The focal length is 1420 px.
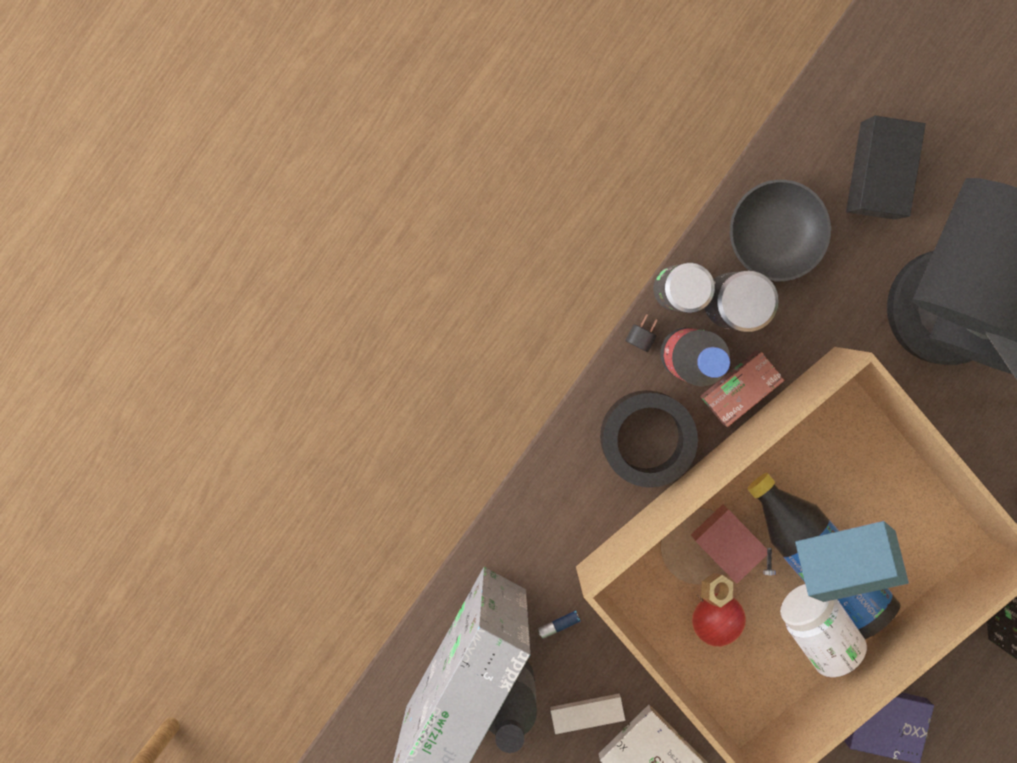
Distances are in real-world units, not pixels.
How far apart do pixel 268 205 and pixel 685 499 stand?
1.076m

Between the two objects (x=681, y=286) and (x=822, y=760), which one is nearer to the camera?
(x=681, y=286)

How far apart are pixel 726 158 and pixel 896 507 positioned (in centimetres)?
85.3

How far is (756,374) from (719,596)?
10.19 inches

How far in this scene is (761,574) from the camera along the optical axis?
168.1 centimetres

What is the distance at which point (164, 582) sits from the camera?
7.837 feet

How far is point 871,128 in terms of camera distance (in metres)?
1.593

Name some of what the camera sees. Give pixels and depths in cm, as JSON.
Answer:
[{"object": "bottle", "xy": [695, 356], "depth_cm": 147.5}, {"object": "charger", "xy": [641, 336], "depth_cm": 164.2}]

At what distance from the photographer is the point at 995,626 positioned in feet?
5.435

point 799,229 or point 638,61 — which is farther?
point 638,61

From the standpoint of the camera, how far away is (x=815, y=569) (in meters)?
1.486

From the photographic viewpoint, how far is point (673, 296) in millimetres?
1530

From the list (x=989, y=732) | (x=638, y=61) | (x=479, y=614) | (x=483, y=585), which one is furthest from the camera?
(x=638, y=61)

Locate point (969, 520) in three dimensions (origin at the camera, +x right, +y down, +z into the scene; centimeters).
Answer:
(54.6, 16.4, 167.7)

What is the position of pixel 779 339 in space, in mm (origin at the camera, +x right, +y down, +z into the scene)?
(318, -49, 1667)

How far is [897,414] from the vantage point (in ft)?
5.224

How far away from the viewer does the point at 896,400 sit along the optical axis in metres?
1.539

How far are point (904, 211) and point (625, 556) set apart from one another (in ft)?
1.637
